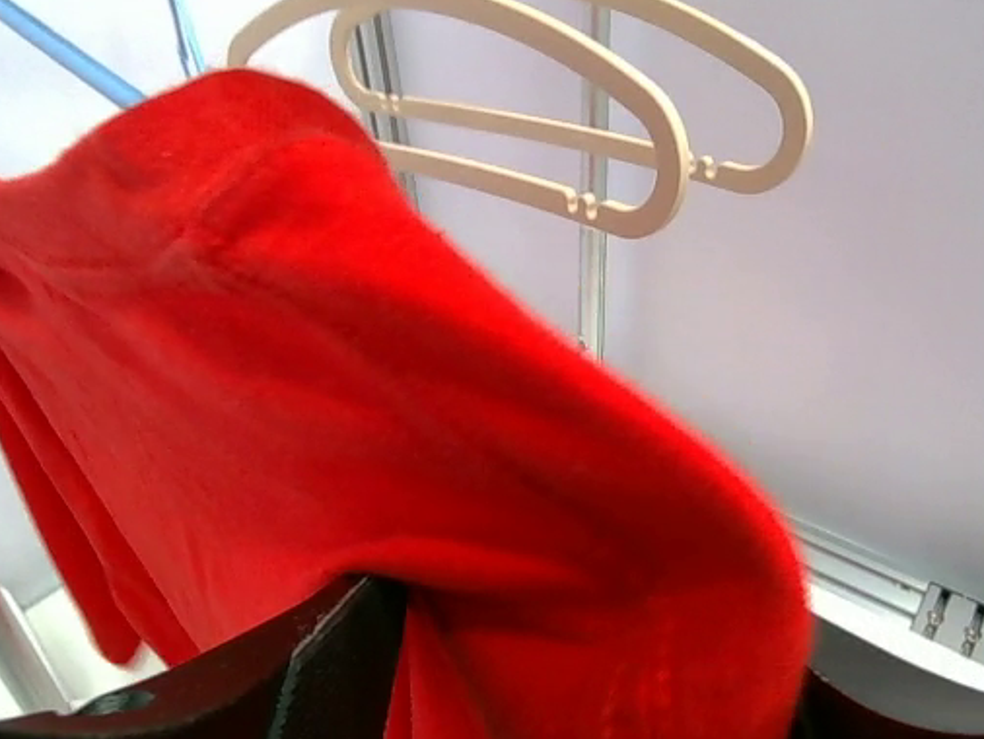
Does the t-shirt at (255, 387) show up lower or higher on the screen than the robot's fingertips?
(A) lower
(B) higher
B
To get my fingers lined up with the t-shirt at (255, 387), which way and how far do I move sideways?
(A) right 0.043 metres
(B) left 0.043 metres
B
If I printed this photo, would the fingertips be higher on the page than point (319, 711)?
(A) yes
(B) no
A
